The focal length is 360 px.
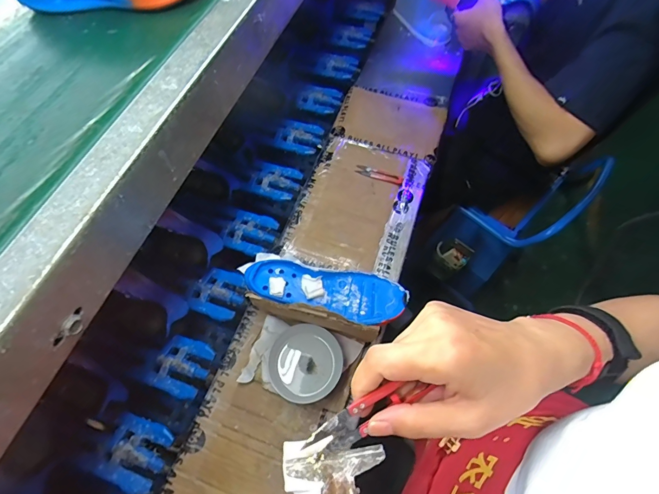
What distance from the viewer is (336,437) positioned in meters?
0.223

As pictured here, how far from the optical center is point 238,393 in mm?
569

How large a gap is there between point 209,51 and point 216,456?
1.757ft

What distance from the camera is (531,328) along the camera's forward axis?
0.808 ft

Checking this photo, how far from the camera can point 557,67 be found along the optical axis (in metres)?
0.836

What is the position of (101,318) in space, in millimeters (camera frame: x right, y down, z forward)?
(-380, 119, 602)

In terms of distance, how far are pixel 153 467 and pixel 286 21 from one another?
2.272 feet

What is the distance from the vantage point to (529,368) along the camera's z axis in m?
0.214

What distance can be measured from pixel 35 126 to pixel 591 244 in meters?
1.856

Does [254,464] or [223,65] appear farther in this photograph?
[254,464]

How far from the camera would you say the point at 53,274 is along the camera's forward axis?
0.265 m

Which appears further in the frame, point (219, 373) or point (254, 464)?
point (219, 373)

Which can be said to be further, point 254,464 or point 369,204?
point 369,204

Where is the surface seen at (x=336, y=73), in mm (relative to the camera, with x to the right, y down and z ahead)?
(19, -478, 994)

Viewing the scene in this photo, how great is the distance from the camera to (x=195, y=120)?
0.377m

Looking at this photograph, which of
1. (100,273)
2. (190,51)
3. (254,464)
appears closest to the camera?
(100,273)

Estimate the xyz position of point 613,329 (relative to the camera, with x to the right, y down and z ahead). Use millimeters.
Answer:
(209, 61, 265)

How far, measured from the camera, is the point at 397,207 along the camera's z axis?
2.427ft

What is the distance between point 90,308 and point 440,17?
3.549 ft

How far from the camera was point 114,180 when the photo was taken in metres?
0.297

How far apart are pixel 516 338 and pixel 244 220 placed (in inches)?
24.28

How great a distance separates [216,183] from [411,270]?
82.0 centimetres

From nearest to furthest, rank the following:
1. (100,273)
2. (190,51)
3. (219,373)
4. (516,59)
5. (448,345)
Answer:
(448,345), (100,273), (190,51), (219,373), (516,59)
